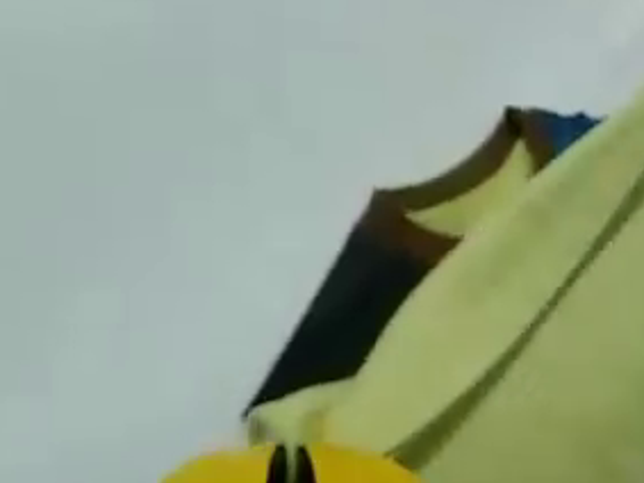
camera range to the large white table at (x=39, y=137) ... 24.9 centimeters
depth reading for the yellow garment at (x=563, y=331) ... 21.1 centimeters
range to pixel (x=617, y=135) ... 24.9 centimeters
